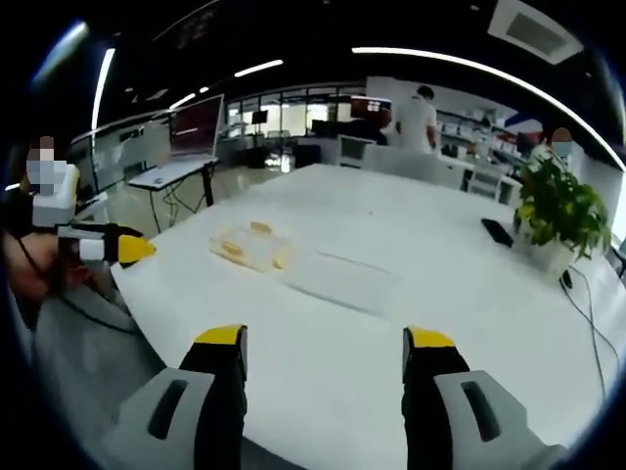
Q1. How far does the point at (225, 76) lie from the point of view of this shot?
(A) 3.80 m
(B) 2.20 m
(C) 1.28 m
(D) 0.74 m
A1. A

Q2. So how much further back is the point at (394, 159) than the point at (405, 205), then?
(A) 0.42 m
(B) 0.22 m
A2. A

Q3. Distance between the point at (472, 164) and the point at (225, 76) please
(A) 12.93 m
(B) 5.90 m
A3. B

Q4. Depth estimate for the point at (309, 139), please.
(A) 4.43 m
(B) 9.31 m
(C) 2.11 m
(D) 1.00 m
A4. A

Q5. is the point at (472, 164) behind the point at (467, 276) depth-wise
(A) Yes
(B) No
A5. A

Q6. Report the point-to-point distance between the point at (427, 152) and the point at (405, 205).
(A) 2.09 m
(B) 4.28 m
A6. A

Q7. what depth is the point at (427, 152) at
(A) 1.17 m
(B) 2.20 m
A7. B

